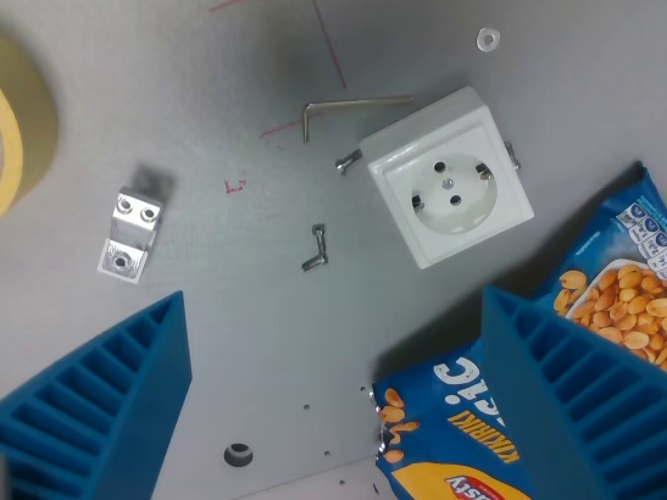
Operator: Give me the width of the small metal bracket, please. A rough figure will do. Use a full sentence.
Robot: The width across the small metal bracket works out to 2 cm.
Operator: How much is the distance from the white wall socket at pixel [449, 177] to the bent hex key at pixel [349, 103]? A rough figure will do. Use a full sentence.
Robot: The white wall socket and the bent hex key are 7 cm apart.
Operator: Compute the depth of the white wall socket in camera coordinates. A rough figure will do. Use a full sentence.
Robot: From the viewpoint of this photo, the white wall socket is 37 cm away.
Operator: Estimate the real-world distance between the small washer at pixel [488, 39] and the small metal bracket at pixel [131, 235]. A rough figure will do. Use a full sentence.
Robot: Going straight from the small washer to the small metal bracket covers 21 cm.
